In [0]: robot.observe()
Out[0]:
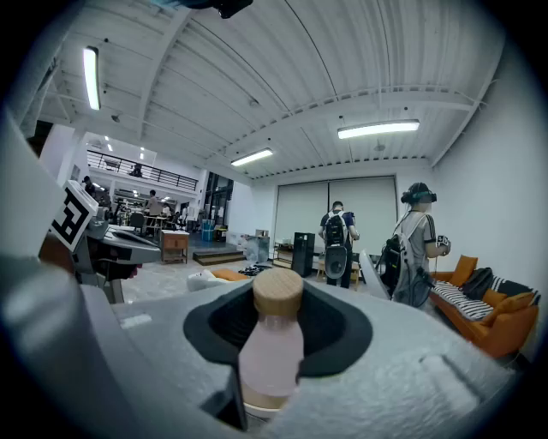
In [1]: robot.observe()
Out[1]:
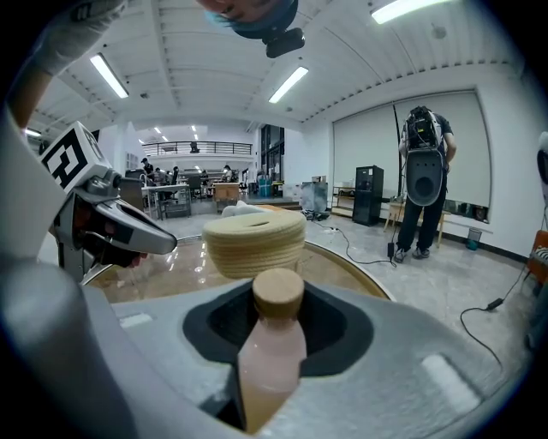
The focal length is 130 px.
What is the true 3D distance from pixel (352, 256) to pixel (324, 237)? ~56cm
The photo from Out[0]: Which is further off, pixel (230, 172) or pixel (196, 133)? Pixel (230, 172), it's more distant.
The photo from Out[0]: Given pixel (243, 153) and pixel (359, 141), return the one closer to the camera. Pixel (359, 141) is nearer.
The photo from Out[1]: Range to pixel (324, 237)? Approximately 166cm.
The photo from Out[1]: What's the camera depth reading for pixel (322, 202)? 360cm, roughly.
